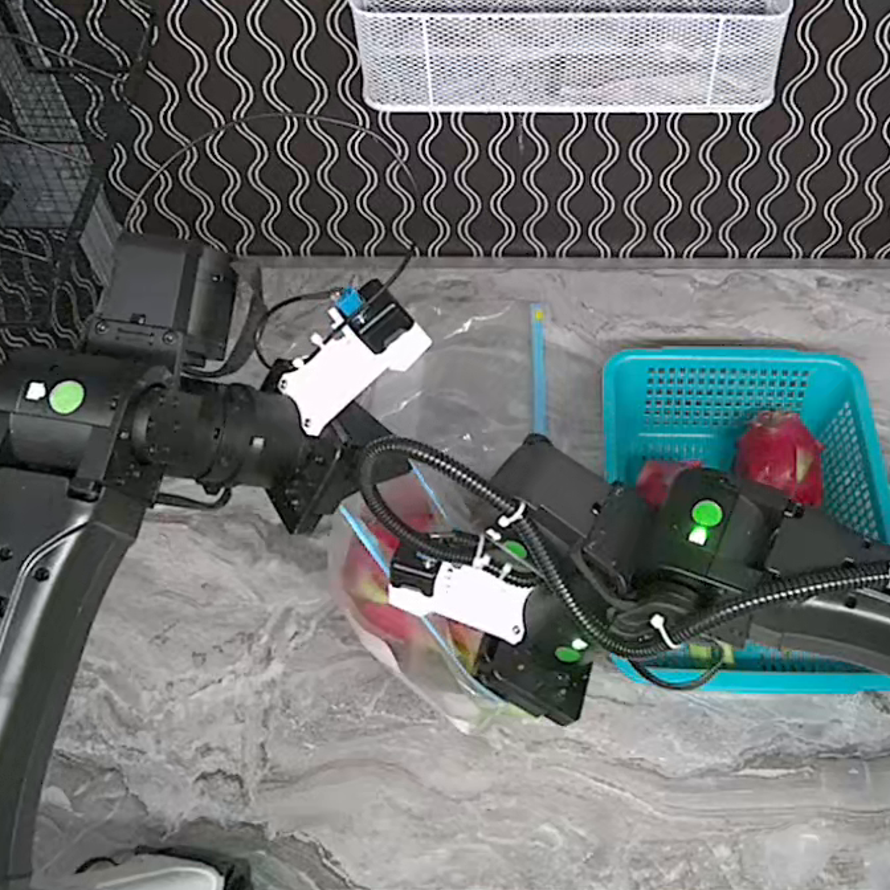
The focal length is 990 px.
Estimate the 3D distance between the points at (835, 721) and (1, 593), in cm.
70.6
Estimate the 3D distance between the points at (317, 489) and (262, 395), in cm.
6.6
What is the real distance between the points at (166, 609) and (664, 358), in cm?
54.5
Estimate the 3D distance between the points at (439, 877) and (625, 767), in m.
0.179
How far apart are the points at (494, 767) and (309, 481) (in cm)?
40.8
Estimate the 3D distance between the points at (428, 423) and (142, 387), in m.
0.621
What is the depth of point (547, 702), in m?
0.608
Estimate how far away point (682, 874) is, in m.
0.803
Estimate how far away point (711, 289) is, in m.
1.213
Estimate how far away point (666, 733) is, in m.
0.875
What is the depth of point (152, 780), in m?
0.845
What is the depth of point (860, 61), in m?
1.053
